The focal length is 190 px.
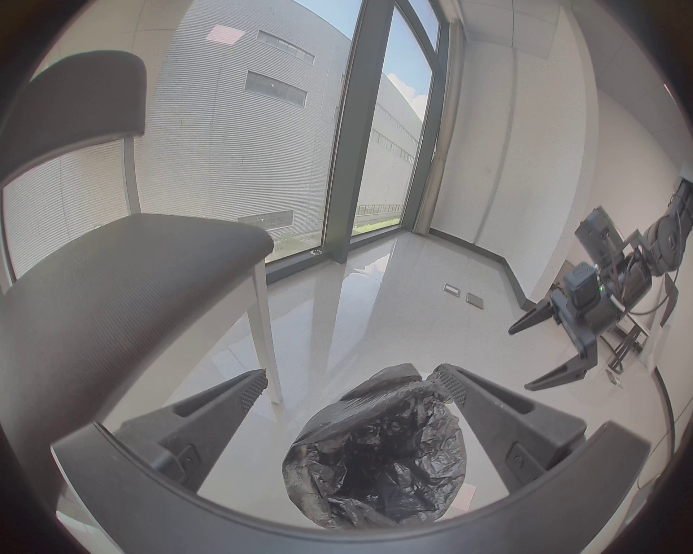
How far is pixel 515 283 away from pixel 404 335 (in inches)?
56.80

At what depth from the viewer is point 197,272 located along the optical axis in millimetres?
120

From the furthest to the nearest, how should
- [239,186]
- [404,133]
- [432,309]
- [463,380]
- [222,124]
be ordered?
[404,133], [432,309], [239,186], [222,124], [463,380]

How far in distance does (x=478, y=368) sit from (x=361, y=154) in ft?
3.650

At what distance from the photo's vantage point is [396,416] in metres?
0.258

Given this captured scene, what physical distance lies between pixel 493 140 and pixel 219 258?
2.776 meters

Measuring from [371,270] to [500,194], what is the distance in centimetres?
201.5

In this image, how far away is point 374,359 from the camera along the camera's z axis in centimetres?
59.6

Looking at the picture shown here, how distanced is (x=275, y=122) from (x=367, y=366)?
97.2 centimetres

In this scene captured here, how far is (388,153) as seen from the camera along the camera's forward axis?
1.342m

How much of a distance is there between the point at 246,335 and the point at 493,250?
105.97 inches

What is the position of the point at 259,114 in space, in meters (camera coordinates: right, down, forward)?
(-0.325, -0.607, 0.509)

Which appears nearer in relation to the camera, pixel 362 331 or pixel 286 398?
pixel 286 398

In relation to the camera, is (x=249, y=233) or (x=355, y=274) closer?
(x=249, y=233)

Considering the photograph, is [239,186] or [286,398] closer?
[286,398]

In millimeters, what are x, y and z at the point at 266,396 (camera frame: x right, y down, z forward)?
(-220, 323, 432)

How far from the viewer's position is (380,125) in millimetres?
1089

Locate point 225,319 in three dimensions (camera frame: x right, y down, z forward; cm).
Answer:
(-12.9, 4.4, 17.4)

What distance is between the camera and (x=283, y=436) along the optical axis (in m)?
0.346

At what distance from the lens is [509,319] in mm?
927

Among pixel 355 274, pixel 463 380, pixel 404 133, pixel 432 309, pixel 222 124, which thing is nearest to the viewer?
pixel 463 380

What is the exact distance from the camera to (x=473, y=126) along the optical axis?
154.6 centimetres

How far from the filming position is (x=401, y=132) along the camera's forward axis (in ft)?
4.427
